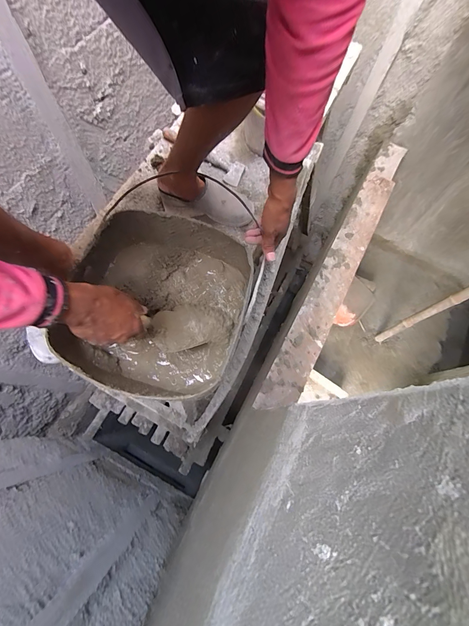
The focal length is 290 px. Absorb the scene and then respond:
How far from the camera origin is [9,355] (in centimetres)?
127.9

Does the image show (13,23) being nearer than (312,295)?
Yes

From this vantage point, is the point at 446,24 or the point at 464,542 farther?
the point at 446,24

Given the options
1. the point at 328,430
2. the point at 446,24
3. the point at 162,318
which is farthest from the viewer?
the point at 446,24

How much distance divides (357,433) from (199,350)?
412 mm

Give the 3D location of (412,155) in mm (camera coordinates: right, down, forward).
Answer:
(993, -877, 1605)

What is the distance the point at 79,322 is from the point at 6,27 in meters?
0.892

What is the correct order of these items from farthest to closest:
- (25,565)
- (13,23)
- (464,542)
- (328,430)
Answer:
1. (25,565)
2. (13,23)
3. (328,430)
4. (464,542)

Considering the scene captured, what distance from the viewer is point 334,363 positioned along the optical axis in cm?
217.2

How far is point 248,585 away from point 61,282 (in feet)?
1.259

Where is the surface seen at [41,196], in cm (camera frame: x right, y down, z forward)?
(-71.2, -43.0, 106.0)

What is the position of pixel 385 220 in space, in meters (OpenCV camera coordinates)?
(1.072, -0.656, 2.048)

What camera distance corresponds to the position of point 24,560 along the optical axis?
2.836 feet

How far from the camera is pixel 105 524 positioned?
1253 mm

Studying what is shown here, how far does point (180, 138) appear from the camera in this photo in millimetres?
599

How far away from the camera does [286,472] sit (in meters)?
0.370

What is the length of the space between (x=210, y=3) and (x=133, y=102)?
1.086 metres

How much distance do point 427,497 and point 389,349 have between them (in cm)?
234.0

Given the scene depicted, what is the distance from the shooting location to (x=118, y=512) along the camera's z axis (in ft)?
4.590

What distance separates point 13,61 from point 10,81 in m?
0.052

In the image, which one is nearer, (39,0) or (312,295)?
(39,0)

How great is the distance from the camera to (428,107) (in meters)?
1.375

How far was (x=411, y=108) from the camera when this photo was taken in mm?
1434
